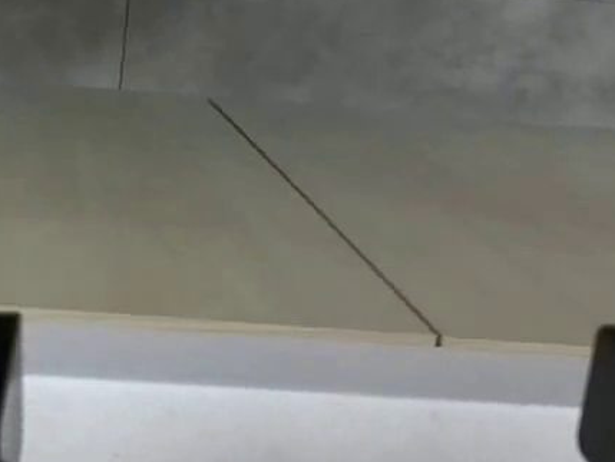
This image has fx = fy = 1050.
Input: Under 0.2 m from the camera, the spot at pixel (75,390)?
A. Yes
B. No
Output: B
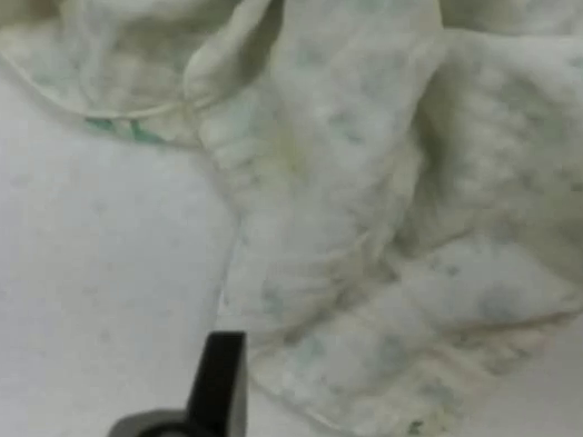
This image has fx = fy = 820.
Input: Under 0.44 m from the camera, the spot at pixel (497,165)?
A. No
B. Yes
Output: B
